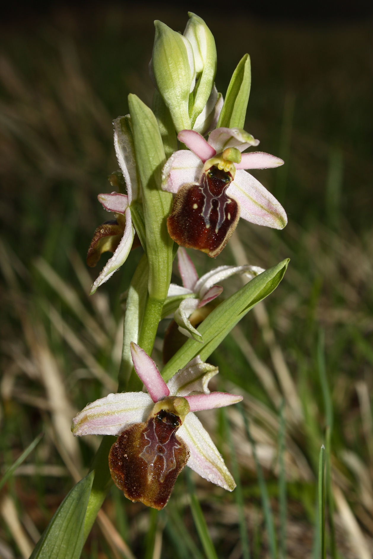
(1) What's the depth of the green bud at (202,61) in this frame in inches? Reply in plain English.
Solution: About 4.4 in from the camera.
(2) What's the depth of the green leaf sheath at (153,197) in this frame in inches? Reply in plain English.
Solution: About 4.2 in from the camera.
(3) What's the depth of the brown hairy petal at (149,459) in this frame in inches? Reply in plain English.
Solution: About 4.1 in from the camera.
(4) What's the depth of pixel (100,470) in this frame in inches? Reply in plain English.
Solution: About 4.3 in from the camera.
